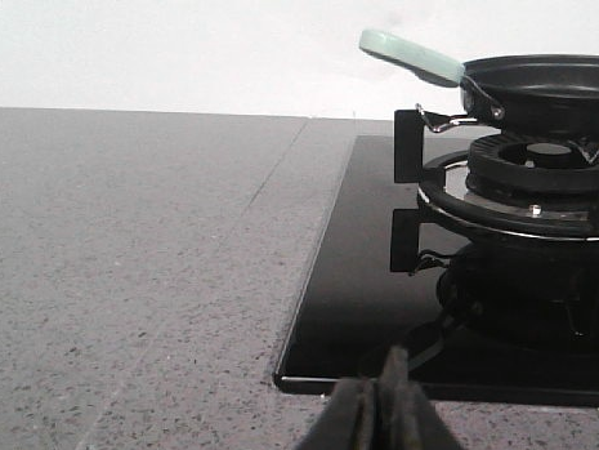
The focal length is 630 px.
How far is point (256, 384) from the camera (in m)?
0.250
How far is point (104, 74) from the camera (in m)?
0.691
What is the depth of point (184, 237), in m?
0.386
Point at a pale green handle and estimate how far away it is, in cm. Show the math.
Location: (439, 70)
Edge pixels: (361, 38), (462, 78)
Apparent size = √((462 − 361)² + (78 − 38)²) = 109 px
Actual size ≈ 6.1 cm
Depth = focal length × actual size ÷ apparent size = 630 × 6.1 ÷ 109 = 35.3 cm
